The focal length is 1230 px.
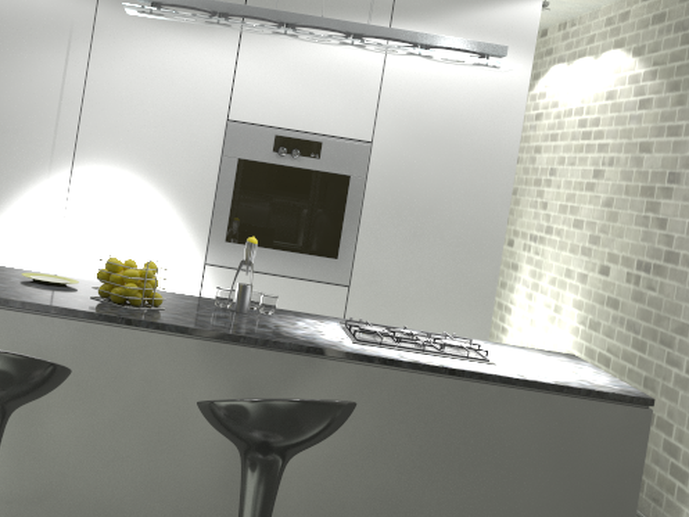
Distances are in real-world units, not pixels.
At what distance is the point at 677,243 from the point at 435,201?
1.63 m

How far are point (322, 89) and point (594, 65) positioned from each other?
3.50 metres

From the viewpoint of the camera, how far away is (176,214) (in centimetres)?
583

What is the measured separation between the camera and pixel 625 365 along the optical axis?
24.2 feet

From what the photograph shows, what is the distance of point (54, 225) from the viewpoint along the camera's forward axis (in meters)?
5.78

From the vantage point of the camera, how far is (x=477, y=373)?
161 inches

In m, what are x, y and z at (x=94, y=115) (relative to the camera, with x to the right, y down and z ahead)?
(-1.19, -0.68, 5.75)

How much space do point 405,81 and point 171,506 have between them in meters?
2.64

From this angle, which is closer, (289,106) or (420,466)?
(420,466)

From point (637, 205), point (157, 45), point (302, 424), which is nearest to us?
point (302, 424)

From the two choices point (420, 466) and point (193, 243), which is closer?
point (420, 466)

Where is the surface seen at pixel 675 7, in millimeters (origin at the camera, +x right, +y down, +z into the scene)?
(1929, -1474, 7356)

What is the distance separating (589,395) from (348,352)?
2.61ft

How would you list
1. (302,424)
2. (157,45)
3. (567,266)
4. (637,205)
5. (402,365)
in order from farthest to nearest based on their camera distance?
(567,266), (637,205), (157,45), (402,365), (302,424)

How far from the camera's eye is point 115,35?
5.73 m

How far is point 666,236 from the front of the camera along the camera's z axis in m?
7.03

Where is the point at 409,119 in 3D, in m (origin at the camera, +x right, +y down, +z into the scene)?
(0.31, -0.66, 5.92)

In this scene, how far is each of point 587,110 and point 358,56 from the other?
336 cm

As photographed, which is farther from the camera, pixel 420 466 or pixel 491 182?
pixel 491 182

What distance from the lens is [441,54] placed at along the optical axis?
456cm

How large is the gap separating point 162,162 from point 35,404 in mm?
2078

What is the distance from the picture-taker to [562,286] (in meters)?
8.81

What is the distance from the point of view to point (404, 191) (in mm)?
5942
